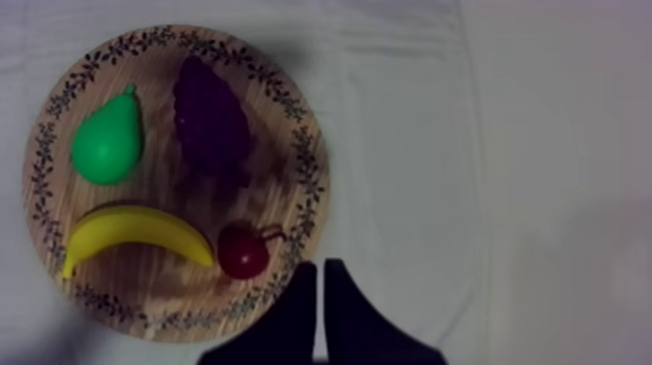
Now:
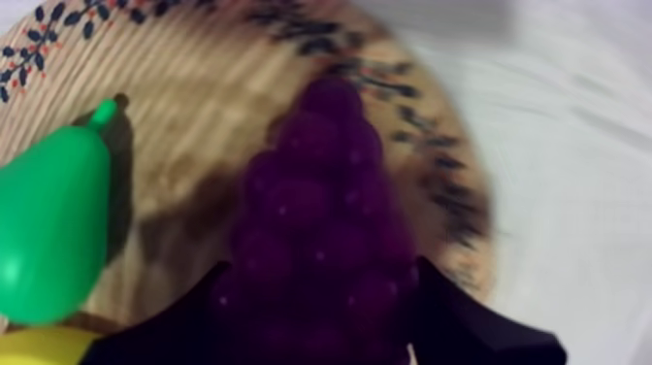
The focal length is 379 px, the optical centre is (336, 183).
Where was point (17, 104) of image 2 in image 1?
[82, 98]
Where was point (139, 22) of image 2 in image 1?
[136, 55]
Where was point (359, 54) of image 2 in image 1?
[225, 48]
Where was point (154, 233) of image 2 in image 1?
[156, 143]
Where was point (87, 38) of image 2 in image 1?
[114, 64]
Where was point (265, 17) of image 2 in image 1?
[186, 44]
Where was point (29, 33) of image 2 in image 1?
[84, 66]
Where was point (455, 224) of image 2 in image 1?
[286, 108]
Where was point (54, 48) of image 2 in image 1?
[98, 70]
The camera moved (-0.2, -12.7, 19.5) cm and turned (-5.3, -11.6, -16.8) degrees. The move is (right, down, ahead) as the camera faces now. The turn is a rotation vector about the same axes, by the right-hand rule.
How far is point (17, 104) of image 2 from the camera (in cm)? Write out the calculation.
Same point in image 1: (82, 98)
Lens distortion: too large to triangulate
Estimated depth ≈ 11.7 cm
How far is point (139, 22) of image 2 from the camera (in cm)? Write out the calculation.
Same point in image 1: (136, 55)
Lens distortion: too large to triangulate
Estimated depth ≈ 12.3 cm
